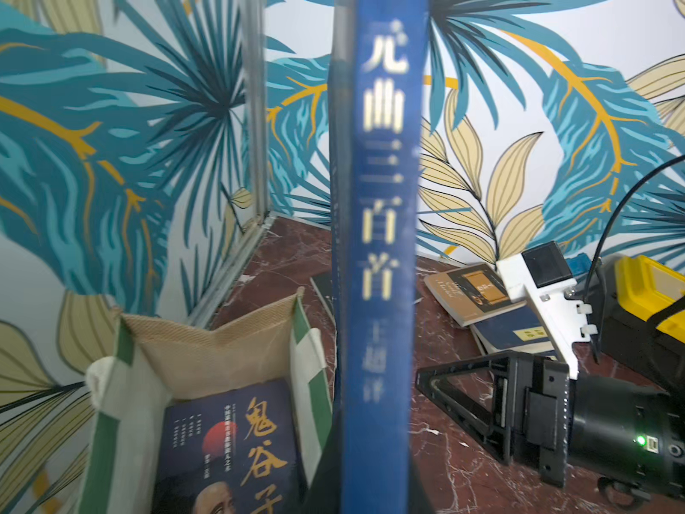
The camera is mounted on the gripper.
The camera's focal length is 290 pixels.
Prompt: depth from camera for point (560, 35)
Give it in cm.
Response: It's roughly 45.8 centimetres from the lens.

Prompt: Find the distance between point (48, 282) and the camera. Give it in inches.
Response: Roughly 12.1 inches.

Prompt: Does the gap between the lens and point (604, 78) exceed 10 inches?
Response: Yes.

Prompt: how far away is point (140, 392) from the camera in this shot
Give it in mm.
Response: Estimated at 295 millimetres.

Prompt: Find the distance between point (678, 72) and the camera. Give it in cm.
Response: It's roughly 44.9 centimetres from the lens.

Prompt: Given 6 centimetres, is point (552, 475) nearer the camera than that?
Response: No.

